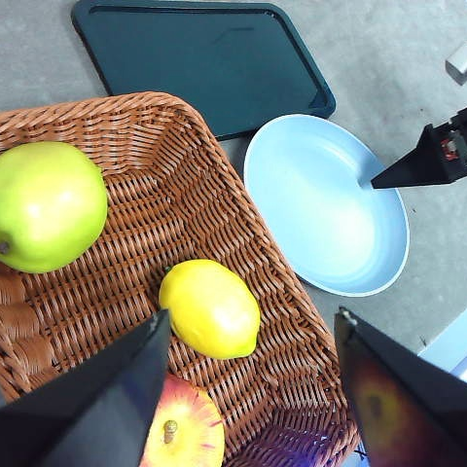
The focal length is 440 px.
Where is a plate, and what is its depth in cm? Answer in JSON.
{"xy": [325, 209], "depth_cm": 46.5}
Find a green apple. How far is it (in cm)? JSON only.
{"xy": [40, 205], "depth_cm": 24.6}
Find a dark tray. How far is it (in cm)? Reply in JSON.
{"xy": [201, 58], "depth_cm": 46.5}
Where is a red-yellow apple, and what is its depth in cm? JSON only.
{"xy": [183, 433], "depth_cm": 23.6}
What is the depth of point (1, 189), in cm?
24.3
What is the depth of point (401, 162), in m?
0.45
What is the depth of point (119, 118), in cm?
32.5
